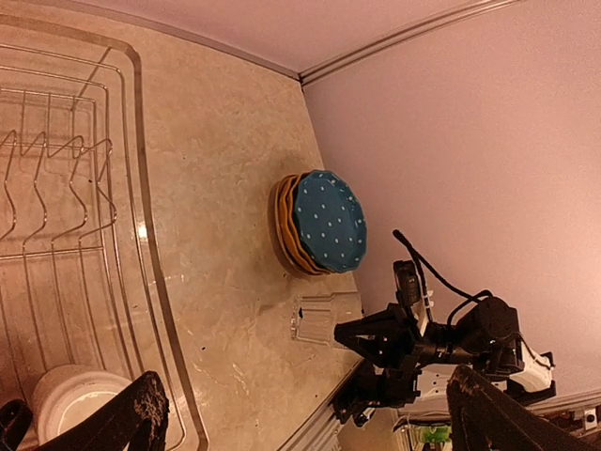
the surface at (55,107) depth	29 cm.
the surface at (43,214) z-depth	27 cm.
the surface at (540,287)/the surface at (401,324) farther from lens	The surface at (540,287).
